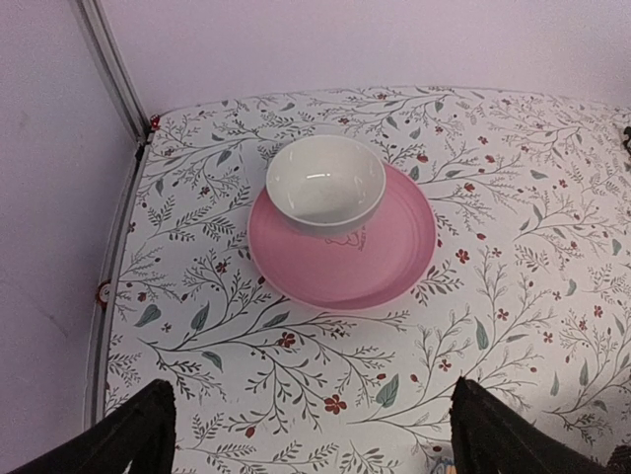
Compute the depth of the white cup at [325, 185] in camera coordinates. Roughly is fine.
37 centimeters

So how far is the pink saucer at [394, 257] from pixel [80, 238]? Roughly is fine.
38 centimeters

How far is pixel [59, 401] located from the white cup at [325, 185]? Roughly is fine.
39 centimeters

distance from pixel [396, 453] to pixel [87, 136]? Roughly is fine.
52 centimeters

What is the true 3D distance from pixel [131, 405] to pixel [556, 79]? Roughly is fine.
76 centimeters

